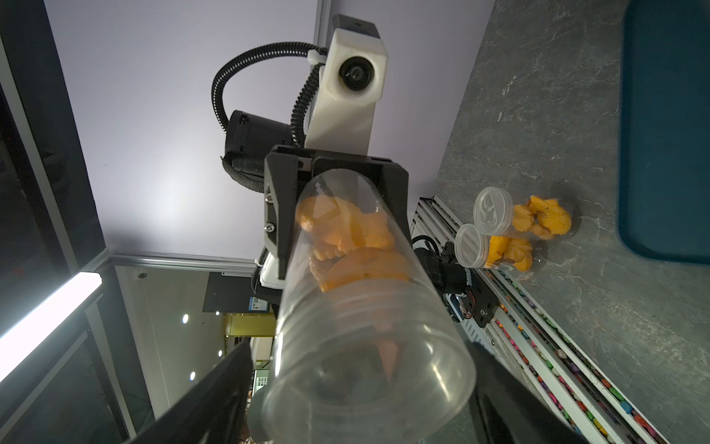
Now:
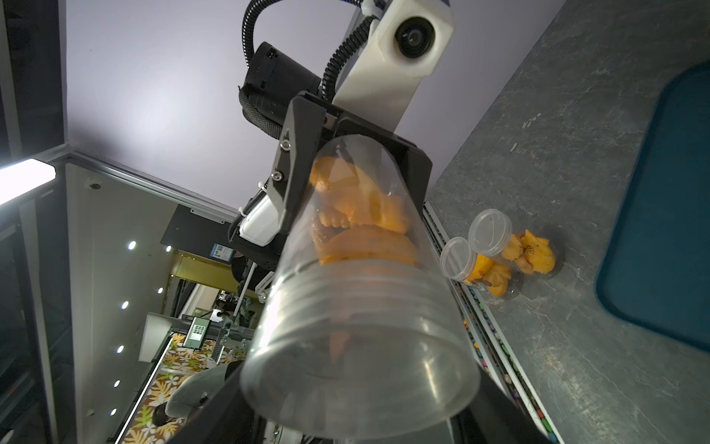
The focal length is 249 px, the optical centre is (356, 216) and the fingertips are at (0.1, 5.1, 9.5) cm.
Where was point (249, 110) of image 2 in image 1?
[234, 175]
